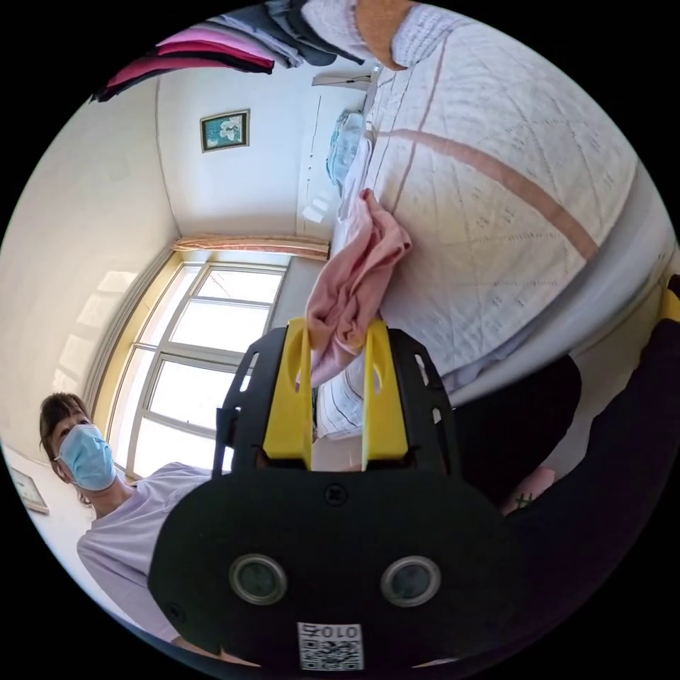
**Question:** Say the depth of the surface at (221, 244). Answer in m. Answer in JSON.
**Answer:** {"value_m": 1.863}

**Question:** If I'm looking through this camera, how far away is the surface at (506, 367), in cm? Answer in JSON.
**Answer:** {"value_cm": 13.0}

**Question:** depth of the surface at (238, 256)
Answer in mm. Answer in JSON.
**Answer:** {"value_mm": 2068}

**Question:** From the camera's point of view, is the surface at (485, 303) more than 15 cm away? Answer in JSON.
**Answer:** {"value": false}

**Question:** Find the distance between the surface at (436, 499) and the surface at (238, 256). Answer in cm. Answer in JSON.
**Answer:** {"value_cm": 264.2}

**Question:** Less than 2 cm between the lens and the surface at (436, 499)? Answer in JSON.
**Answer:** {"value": false}

